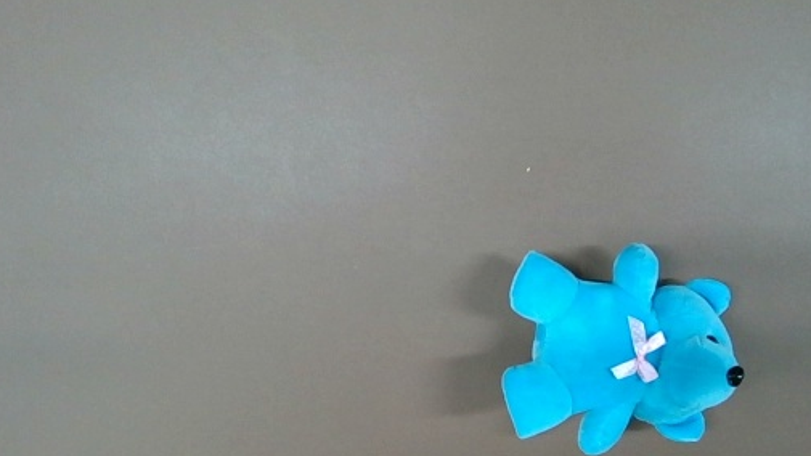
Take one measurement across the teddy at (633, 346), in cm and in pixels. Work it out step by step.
Physical size ≈ 15.6 cm
Opposite edges: (533, 356), (729, 338)
Size in the image = √((729 - 533)² + (356 - 338)²) = 197 px
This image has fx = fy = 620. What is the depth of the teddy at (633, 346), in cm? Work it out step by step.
Depth = focal length × physical size / size in the image = 620 × 15.6 / 197 = 49.1 cm
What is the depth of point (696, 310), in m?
0.493
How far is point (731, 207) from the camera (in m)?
0.517
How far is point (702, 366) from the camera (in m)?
0.480
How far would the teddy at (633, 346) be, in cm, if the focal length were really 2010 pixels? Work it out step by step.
Depth = focal length × physical size / size in the image = 2010 × 15.6 / 197 = 159.2 cm
